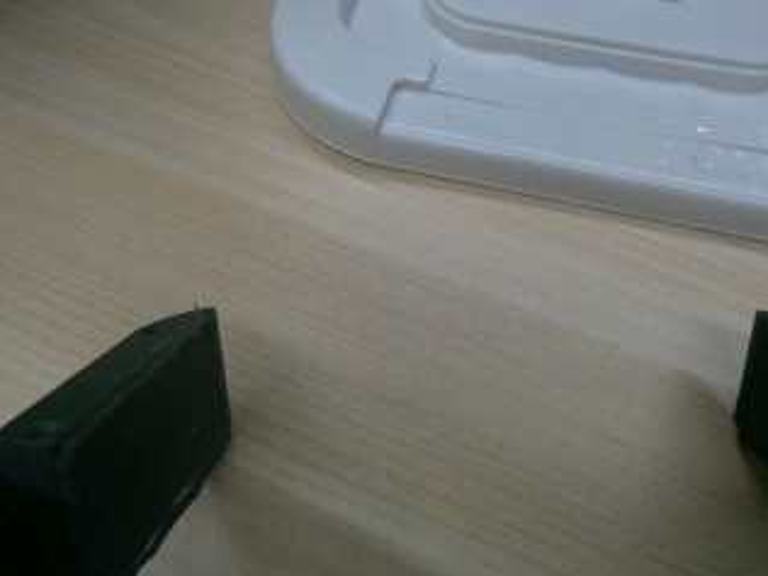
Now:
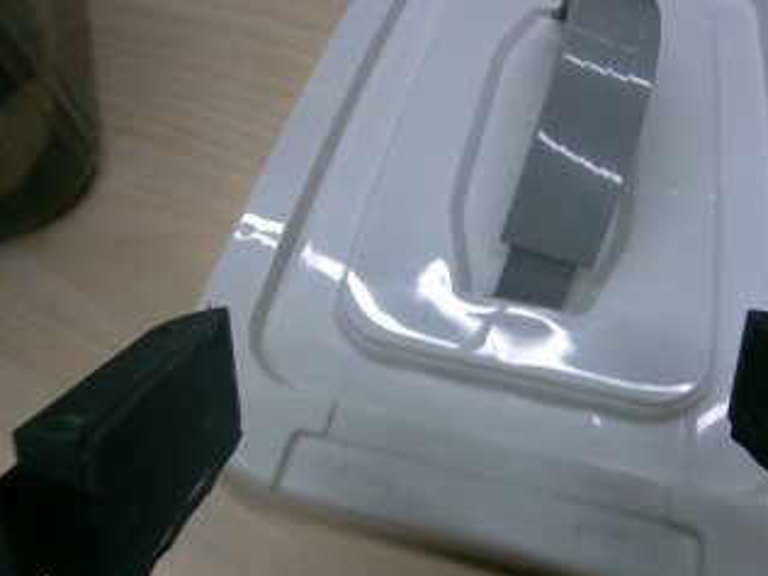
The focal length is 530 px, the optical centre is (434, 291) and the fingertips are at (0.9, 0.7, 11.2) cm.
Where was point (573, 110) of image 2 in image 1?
out of view
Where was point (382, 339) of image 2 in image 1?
[472, 15]
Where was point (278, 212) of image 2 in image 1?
out of view
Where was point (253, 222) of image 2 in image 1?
out of view
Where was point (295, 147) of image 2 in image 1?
out of view
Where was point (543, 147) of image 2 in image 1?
out of view
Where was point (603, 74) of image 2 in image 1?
out of view
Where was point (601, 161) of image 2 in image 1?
out of view
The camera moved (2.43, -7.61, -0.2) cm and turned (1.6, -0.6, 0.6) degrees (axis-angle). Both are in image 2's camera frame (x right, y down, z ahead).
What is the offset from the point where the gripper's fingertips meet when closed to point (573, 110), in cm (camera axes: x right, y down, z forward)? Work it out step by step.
In image 1: out of view, so can't triangulate
Depth: about 13.1 cm
Right of the camera = (x - centre x) * depth / focal length = (573 - 434) * 13.1 / 530 = 3.4 cm
Down from the camera = (y - centre y) * depth / focal length = (110 - 291) * 13.1 / 530 = -4.5 cm
Offset = (right, down, depth) - fingertips = (3.4, -4.5, 13.1) - (0.9, 0.7, 11.2) = (2.5, -5.2, 1.9) cm
Would the fingertips close on that exact spot? no
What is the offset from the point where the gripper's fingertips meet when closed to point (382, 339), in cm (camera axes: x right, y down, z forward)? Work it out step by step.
In image 1: (472, 15)
Lens distortion: small
Without the rotation = (472, 15) rotated by (-1.6, 0.6, -0.6) degrees = (474, 33)
Disparity in y = 33 - 339 = -306 px
Pixels from centre = 33 - 291 = -258 px
Depth = (focal length * move down - pixels from centre * move ahead) / disparity = (530 * (-7.61) - (-258) * (-0.2)) / (-306) = (-4033.3 - 51.6) / (-306) = -4084.9 / (-306) = 13.3 cm
Right of the camera = (x - centre x) * depth / focal length = (382 - 434) * 13.3 / 530 = -1.3 cm
Down from the camera = (y - centre y) * depth / focal length = (339 - 291) * 13.3 / 530 = 1.2 cm
Offset = (right, down, depth) - fingertips = (-1.3, 1.2, 13.3) - (0.9, 0.7, 11.2) = (-2.2, 0.5, 2.1) cm
Would the fingertips close on that exact spot? no
